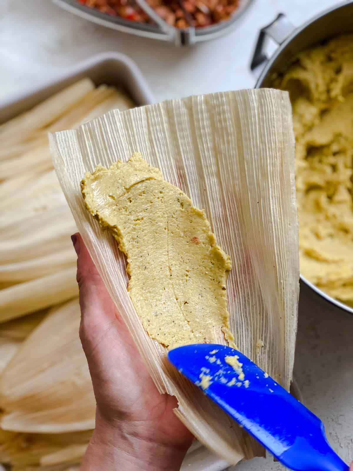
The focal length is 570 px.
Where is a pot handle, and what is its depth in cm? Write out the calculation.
Pixel: (276, 35)
Opposite edges: (251, 71), (286, 16)
Size in pixels = √((286 − 251)² + (71 − 16)²) = 65 px
Physical size ≈ 4.6 cm
Depth = focal length × physical size / size in pixels = 570 × 4.6 / 65 = 40.3 cm
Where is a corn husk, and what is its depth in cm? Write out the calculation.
Pixel: (236, 214)
Opposite edges: (180, 101), (256, 454)
Size in pixels = √((256 − 180)² + (454 − 101)²) = 361 px
Physical size ≈ 21.9 cm
Depth = focal length × physical size / size in pixels = 570 × 21.9 / 361 = 34.6 cm
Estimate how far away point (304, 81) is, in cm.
44.1
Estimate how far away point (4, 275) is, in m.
0.466
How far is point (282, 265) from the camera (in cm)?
34.4
